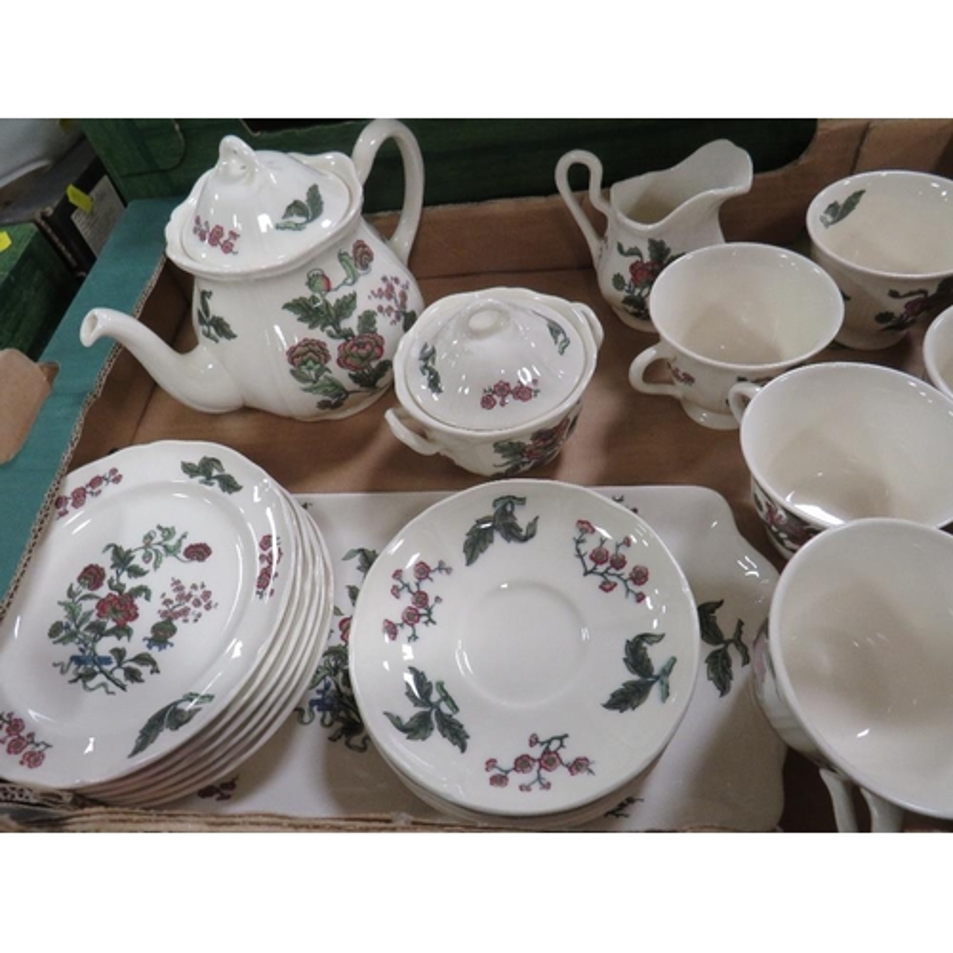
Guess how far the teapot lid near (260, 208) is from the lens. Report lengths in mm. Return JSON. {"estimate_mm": 470}
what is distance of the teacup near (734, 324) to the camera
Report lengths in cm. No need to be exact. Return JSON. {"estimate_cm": 55}
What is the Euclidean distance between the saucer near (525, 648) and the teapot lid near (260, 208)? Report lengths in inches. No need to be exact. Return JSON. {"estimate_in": 9}
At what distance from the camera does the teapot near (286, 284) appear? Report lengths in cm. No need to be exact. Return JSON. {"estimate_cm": 48}
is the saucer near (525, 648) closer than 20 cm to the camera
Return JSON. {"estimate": false}
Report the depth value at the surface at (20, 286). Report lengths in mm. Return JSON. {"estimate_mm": 571}
